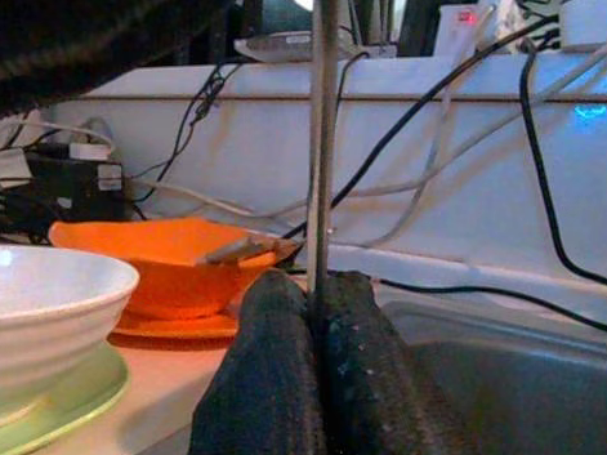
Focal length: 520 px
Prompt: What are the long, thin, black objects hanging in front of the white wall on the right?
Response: They are cables.

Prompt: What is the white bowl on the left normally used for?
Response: It is normally used for holding or serving food.

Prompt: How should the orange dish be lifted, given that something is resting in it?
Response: Keep it level and grip it firmly.

Prompt: Compare the depth of pixel (x=316, y=258) and pixel (x=477, y=83); which is closer to the camera?
Response: pixel (x=316, y=258)

Prompt: Judge whether the spot at (x=325, y=142) lies more than 10cm away from the camera.
Response: no

